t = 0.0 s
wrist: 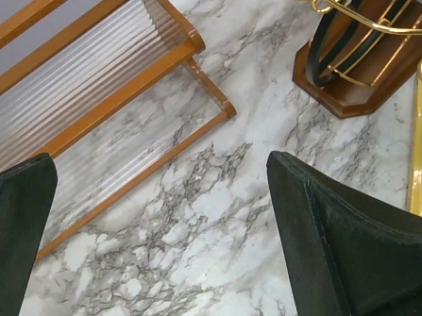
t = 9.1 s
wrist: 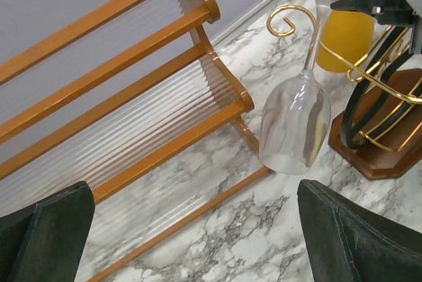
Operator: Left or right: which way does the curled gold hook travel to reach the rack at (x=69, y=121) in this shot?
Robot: left
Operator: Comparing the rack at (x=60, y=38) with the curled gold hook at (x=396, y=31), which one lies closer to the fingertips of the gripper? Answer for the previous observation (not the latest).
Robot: the curled gold hook
